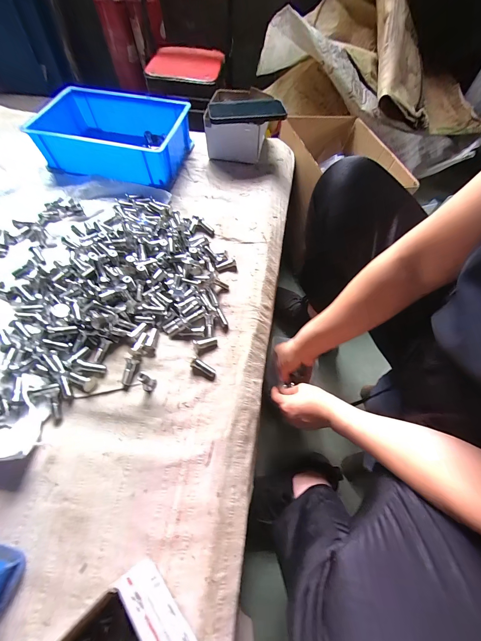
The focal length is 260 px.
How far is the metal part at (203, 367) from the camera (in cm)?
35.6
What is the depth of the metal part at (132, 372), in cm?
35.4
